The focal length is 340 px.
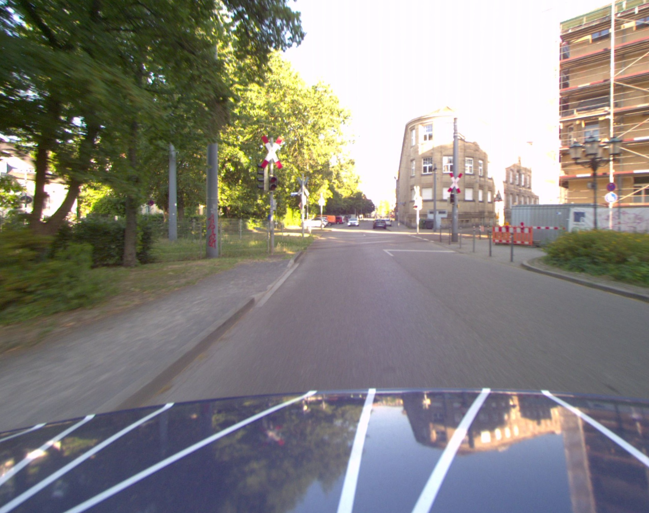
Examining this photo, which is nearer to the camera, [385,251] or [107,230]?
[107,230]

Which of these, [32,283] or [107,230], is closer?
[32,283]

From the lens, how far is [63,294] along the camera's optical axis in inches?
224

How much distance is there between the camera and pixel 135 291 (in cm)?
715

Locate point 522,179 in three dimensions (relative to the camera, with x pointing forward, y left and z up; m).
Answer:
(56.59, -36.87, 14.23)

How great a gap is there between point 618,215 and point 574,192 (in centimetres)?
1087

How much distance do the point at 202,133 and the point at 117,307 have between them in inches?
127

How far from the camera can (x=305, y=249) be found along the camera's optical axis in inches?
645

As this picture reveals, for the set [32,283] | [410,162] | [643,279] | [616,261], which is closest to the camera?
[32,283]

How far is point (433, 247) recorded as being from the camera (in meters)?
17.3

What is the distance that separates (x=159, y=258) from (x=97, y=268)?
11.0ft

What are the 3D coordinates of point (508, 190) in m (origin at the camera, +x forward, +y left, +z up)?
(52.39, -31.42, 11.20)

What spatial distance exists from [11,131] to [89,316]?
114 inches

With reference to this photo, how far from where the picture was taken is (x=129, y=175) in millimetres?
7145

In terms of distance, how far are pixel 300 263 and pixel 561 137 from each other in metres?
25.8

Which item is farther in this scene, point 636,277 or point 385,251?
point 385,251

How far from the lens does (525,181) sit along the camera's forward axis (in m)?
58.4

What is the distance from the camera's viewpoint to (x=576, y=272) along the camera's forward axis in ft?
26.2

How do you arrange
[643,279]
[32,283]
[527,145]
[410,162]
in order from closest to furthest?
[32,283] < [643,279] < [410,162] < [527,145]

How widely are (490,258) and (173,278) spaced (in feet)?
35.9

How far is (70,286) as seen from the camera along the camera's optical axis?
5713mm

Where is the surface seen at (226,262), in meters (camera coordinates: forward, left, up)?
(11.67, 3.04, -0.11)

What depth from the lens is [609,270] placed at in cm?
732
